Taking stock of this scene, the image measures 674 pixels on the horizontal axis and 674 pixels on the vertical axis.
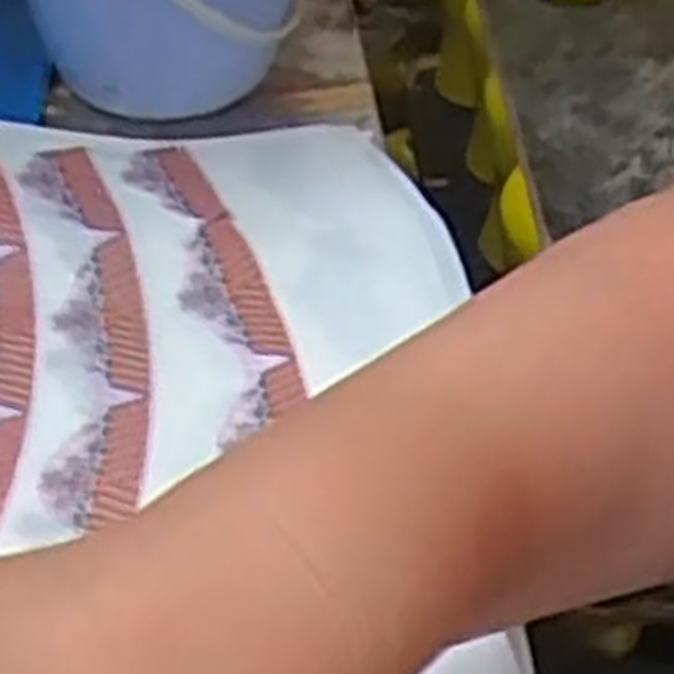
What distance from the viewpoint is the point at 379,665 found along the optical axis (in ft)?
0.691

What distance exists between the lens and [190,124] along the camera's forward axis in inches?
23.78

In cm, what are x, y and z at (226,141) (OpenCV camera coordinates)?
(-5.0, -8.9, 59.5)

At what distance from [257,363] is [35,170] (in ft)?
0.454

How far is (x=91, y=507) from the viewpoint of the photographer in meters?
0.439

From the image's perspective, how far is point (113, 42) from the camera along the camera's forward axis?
57.1cm

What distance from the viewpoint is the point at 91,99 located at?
23.95 inches

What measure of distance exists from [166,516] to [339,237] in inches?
13.09

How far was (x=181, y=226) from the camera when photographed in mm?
542

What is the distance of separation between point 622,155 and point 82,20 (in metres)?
0.317

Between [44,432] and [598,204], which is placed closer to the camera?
[44,432]

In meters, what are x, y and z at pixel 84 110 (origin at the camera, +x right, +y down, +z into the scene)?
(-0.117, -0.105, 0.603)

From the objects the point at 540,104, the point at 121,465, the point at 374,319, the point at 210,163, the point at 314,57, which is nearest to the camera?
the point at 121,465

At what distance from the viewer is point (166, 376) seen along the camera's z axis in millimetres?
487

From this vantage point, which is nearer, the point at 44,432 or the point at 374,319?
the point at 44,432

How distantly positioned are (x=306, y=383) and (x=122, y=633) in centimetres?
30.2

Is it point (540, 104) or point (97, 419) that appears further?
point (540, 104)

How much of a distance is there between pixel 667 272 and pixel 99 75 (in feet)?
1.176

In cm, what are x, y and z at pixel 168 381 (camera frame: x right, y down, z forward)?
(-6.3, 1.7, 48.4)

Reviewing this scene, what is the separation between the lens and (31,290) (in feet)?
1.681

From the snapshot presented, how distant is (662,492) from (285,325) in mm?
235

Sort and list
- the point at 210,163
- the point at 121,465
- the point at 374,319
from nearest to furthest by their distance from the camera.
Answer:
the point at 121,465
the point at 374,319
the point at 210,163

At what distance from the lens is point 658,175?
0.730 m
